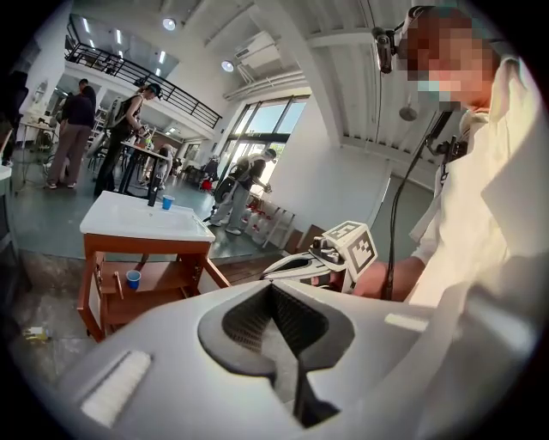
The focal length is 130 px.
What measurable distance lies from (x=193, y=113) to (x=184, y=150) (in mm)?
1972

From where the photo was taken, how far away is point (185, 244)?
0.552 m

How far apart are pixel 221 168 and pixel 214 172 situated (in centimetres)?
32.1

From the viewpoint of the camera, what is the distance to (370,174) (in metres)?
1.983

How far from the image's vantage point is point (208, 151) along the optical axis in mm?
4981

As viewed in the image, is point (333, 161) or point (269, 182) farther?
point (269, 182)

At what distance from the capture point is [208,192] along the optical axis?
14.972 ft

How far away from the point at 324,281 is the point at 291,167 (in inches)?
116.84

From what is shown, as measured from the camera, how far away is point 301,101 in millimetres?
3329

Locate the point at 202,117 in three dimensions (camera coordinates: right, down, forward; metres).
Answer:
(-3.117, -4.445, 4.538)

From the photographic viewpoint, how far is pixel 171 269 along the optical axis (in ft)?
2.240

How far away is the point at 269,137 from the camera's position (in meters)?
3.717

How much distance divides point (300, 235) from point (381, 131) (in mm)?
2370

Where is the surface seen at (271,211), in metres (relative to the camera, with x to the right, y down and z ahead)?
(-0.006, -0.095, 2.542)

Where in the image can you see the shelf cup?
[132, 278]

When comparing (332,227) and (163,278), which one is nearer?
(163,278)

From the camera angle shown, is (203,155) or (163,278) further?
(203,155)

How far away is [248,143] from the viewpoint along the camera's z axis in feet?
13.951
